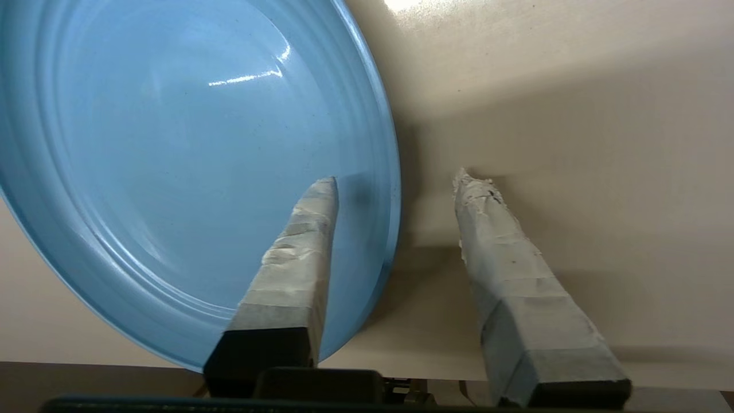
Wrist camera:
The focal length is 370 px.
### Identify the one closer to the camera: the spot at (364, 295) or the spot at (447, 351).
A: the spot at (364, 295) B: the spot at (447, 351)
A

### How far does the spot at (644, 225) lie from the point of view of this shot?
A: 6.4 centimeters B: 3.3 centimeters C: 12.2 centimeters
C

### Between the spot at (324, 90) and the spot at (413, 220), what's the distance?
A: 9.5 centimeters B: 6.0 centimeters C: 15.0 centimeters D: 23.8 centimeters
B

### Estimate the distance between the camera and the spot at (324, 90).
A: 13.6 centimeters B: 8.2 centimeters
A

### Please report the distance between the lens and the spot at (658, 359).
A: 29.2 centimeters B: 13.8 centimeters C: 61.8 centimeters D: 6.5 centimeters
B

### Estimate the distance between the camera and the spot at (426, 96).
A: 26.6 centimeters B: 12.9 centimeters
B

